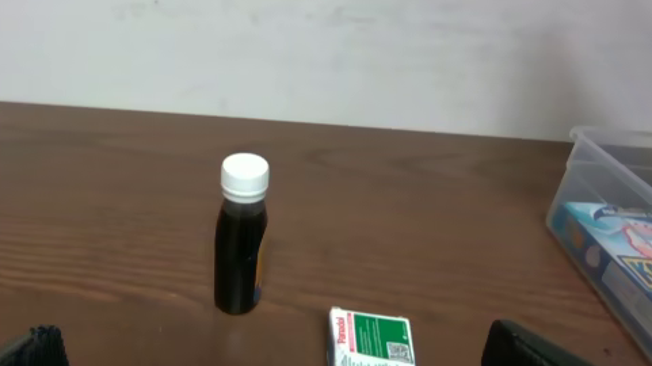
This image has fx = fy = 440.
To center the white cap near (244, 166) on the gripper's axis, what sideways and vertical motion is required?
1.2 centimeters left, then 3.4 centimeters down
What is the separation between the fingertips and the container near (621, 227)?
38.8 centimeters
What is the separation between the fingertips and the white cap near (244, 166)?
18.3 centimeters
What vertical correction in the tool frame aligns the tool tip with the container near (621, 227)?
11.1 centimeters down
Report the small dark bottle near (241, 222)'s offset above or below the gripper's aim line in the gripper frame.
7.0 centimeters down
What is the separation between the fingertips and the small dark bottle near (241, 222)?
18.5 centimeters
